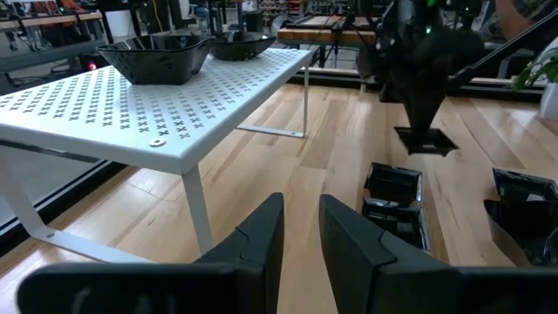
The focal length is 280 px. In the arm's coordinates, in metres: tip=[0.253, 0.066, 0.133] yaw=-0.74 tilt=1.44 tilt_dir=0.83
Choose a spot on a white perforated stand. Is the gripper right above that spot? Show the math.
White perforated stand: at (152, 126)
Where the gripper would land: below the image
Error right in the image ≈ -0.098 m
Error up in the image ≈ 0.092 m
Image right, in the arm's axes = (cos(yaw), sin(yaw)) = (cos(-0.74), sin(-0.74)) = (0.738, -0.674)
Image up, in the arm's axes = (-sin(yaw), cos(yaw)) = (0.674, 0.738)
Move = error right * image right + error up * image up = -0.098 * (0.738, -0.674) + 0.092 * (0.674, 0.738) = (-0.010, 0.134) m
Target = tip + move = (0.253, 0.066) + (-0.010, 0.134) = (0.243, 0.200) m
Distance to move = sqrt((-0.010)^2 + 0.134^2) = 0.134 m
Lined up (within 0.02 m)? 0.134 >= 0.02, so no
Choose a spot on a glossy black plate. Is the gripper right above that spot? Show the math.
Glossy black plate: at (158, 60)
Where the gripper would land: below the image
Error right in the image ≈ -0.125 m
Error up in the image ≈ 0.189 m
Image right, in the arm's axes = (cos(yaw), sin(yaw)) = (cos(-0.74), sin(-0.74)) = (0.738, -0.674)
Image up, in the arm's axes = (-sin(yaw), cos(yaw)) = (0.674, 0.738)
Move = error right * image right + error up * image up = -0.125 * (0.738, -0.674) + 0.189 * (0.674, 0.738) = (0.035, 0.224) m
Target = tip + move = (0.253, 0.066) + (0.035, 0.224) = (0.288, 0.290) m
Distance to move = sqrt(0.035^2 + 0.224^2) = 0.227 m
Lined up (within 0.02 m)? 0.227 >= 0.02, so no
